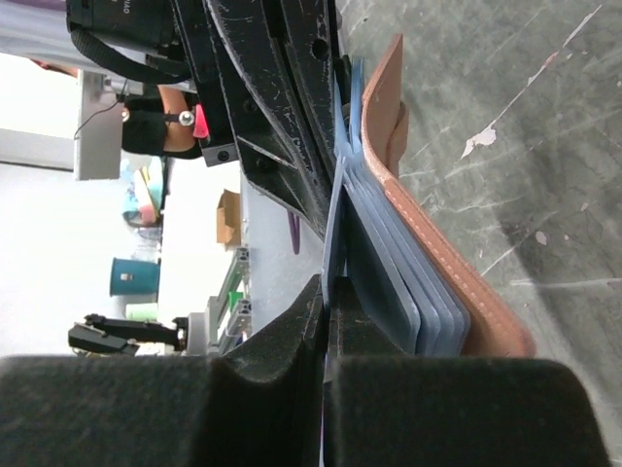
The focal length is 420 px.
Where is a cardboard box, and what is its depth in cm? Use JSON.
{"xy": [228, 209], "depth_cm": 289.7}
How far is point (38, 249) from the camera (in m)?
2.71
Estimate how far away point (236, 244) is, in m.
2.96
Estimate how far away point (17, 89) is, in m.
2.77
